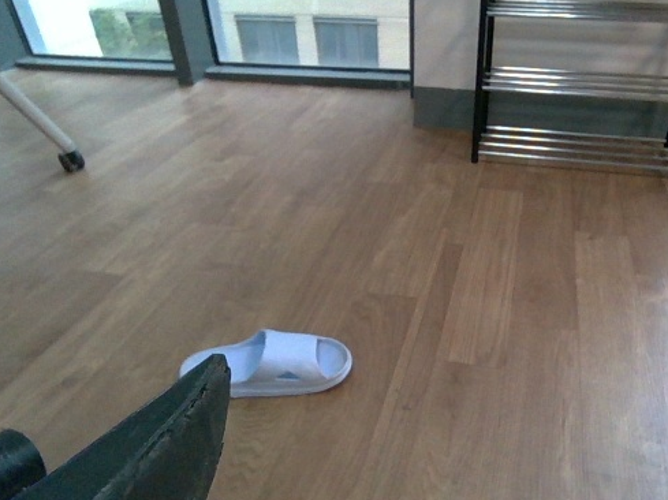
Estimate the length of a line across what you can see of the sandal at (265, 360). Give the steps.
True size ≈ 8.9 cm
Edge pixels: (264, 329), (267, 396)
Size in pixels = √((267 − 264)² + (396 − 329)²) = 67 px
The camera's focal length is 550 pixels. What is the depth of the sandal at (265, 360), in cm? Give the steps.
Distance from the camera = focal length × true size ÷ size in pixels = 550 × 8.9 ÷ 67 = 73.1 cm
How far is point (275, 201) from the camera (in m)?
1.237
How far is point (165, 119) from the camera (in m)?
1.691
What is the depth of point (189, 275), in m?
0.996
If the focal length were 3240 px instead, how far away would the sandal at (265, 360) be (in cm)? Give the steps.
Distance from the camera = focal length × true size ÷ size in pixels = 3240 × 8.9 ÷ 67 = 430.4 cm
